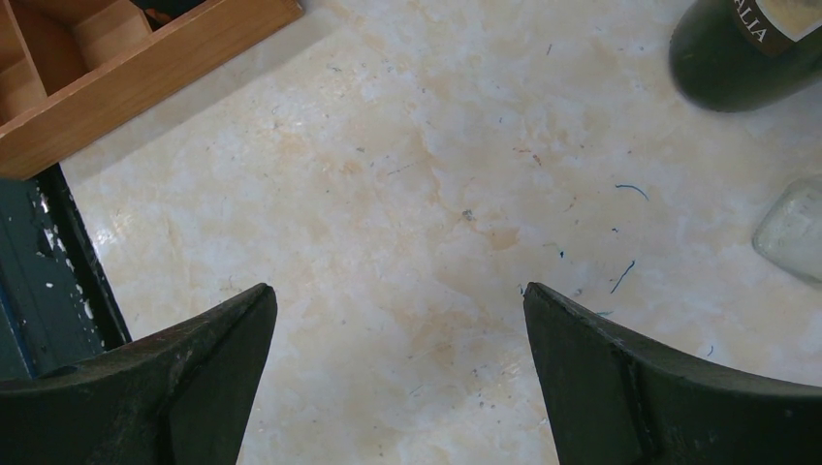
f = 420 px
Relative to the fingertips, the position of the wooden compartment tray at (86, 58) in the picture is higher.
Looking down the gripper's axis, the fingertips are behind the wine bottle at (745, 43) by 4 in.
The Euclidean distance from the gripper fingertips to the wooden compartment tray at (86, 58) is 13 in.
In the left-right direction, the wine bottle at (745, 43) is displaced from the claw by 6 in right.
